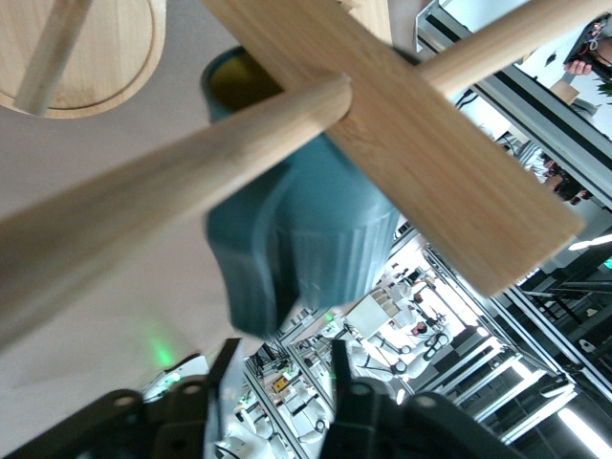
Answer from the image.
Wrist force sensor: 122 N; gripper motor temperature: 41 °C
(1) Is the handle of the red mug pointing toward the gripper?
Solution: The mug is blue-green, not red.
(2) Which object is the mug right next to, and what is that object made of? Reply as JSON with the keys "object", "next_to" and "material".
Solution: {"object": "mug", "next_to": "rack with pegs", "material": "wood"}
(3) Is point <73, 40> less than 10 in from the camera? True or false?
Solution: True.
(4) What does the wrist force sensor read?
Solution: 122 N
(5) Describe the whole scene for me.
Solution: A blue-green mug is seen close up behind a wooden post with pegs, with the dark jaws of a gripper at the bottom edge. A plain, light surface fills the left side. The tilted background shows a bright workspace with metal framing, white robot arms and lights.
(6) Going by depth from the camera, is point <268, 313> the nearer one relative to point <490, 438>? True or false?
Solution: False.
(7) From the viewpoint of this shot, is the slanted pegs at <172, 191> under 4 in away? True or false?
Solution: True.
